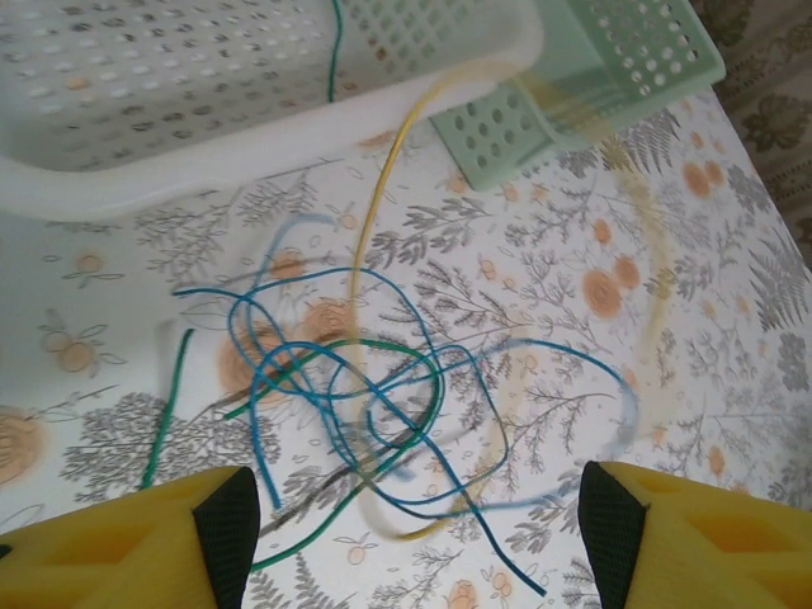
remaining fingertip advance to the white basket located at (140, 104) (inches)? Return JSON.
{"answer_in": 7.7}
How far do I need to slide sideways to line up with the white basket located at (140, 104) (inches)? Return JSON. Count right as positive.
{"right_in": -5.5}
